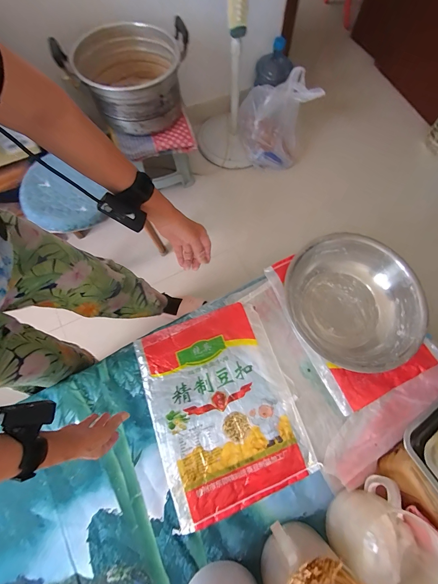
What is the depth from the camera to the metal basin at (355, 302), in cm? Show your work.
Edges: (286, 302), (427, 303)
Physical size parallel to the image plane ≈ 40.1 cm
Apparent size = √((427 - 286)² + (303 - 302)²) = 141 px
Focal length ≈ 270 px
Distance from the camera = focal length × physical size / apparent size = 270 × 40.1 / 141 = 76.8 cm
